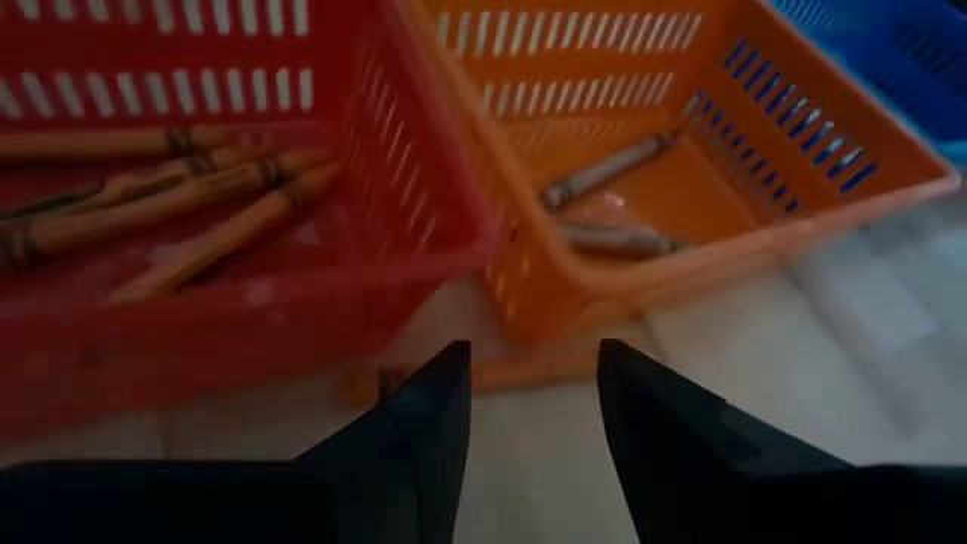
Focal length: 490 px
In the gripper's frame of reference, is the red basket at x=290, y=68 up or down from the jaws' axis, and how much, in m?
0.062 m up

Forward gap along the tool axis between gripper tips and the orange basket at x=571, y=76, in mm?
107 mm

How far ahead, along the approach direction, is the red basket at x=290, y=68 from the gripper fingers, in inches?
2.6 in

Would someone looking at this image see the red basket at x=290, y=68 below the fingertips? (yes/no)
no

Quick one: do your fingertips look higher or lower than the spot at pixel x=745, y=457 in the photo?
higher

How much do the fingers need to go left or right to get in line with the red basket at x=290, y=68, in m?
0.072 m left

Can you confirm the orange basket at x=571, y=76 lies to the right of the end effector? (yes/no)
yes

